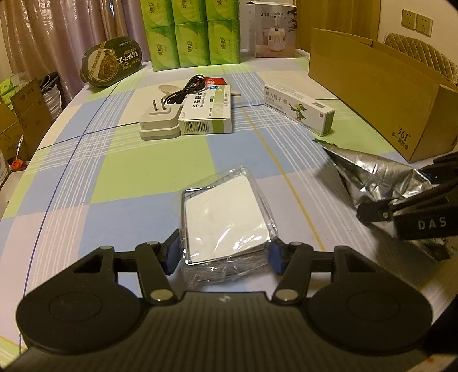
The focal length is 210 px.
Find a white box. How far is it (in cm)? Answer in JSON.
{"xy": [311, 112], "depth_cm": 26.7}
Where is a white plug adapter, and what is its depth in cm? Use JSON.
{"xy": [159, 122], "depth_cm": 27.3}
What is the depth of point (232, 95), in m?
0.37
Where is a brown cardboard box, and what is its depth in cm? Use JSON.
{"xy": [390, 98], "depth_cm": 23.2}
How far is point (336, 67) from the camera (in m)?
0.34
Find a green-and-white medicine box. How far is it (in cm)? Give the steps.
Location: (205, 112)
Edges: (181, 110), (230, 108)
Size in pixels = sqrt((230 - 181)**2 + (110 - 108)**2) = 49 px
Real size ~ 6.9 cm
Depth = focal length * real size / size in pixels = 210 * 6.9 / 49 = 29.6 cm
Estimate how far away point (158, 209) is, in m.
0.20
